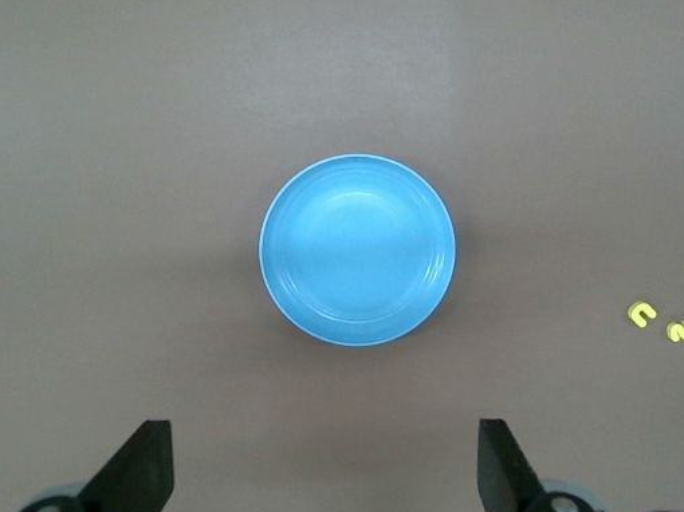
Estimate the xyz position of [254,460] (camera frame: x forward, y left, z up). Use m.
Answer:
(0.600, 0.099, -0.231)

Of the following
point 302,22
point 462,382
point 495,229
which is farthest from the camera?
point 462,382

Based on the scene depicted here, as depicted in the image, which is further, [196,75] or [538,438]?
[538,438]

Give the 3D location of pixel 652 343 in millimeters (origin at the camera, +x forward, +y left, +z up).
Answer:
(566, -345, -98)

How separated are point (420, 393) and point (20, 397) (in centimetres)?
44.1

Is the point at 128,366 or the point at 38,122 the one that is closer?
the point at 38,122

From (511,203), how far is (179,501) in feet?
1.649

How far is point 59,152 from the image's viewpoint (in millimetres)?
532

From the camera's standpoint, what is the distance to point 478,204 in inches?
21.14

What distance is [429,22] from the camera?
1.642ft

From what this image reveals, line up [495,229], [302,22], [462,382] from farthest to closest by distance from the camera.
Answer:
1. [462,382]
2. [495,229]
3. [302,22]

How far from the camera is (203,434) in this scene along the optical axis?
594mm

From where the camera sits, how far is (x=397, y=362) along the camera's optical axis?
57.3 centimetres

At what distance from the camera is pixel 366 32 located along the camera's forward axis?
0.504 m

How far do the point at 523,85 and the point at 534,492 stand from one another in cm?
47.8

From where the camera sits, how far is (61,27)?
50.7cm

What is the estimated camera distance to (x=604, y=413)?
1.912 feet

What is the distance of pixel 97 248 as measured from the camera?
552mm

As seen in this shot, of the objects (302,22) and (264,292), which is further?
(264,292)

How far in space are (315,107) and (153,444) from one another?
42.9cm

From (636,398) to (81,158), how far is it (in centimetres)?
65.5

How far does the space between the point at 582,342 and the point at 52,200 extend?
585mm

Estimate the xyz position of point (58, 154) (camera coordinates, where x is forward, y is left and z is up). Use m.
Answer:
(0.533, 0.289, 0.104)
